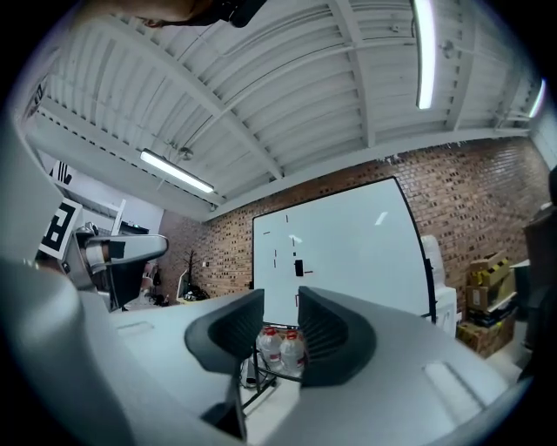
* **nearest pick (the spot at (337, 279), the spot at (253, 235)):** the spot at (337, 279)
* **the spot at (245, 279) distance from viewpoint:** 75.9 in
* **range the spot at (253, 235) to the spot at (376, 294):** 39.7 in
* **nearer the camera, the spot at (280, 140) or the spot at (286, 181):** the spot at (280, 140)
* **the spot at (294, 220) camera distance:** 39.5 in
* **the spot at (376, 294) distance from lens:** 23.0 in
* **the spot at (280, 140) distance from the spot at (245, 279):** 85.5 in
